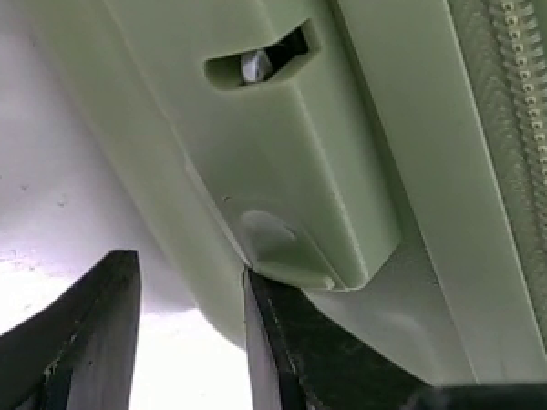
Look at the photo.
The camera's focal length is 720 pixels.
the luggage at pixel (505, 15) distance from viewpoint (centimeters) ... 10.3
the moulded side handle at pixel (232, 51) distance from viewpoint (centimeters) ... 11.5
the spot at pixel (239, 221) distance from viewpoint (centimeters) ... 14.4
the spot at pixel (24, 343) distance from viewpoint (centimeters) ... 9.4
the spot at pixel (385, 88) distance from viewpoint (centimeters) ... 12.0
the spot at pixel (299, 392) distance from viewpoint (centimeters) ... 7.9
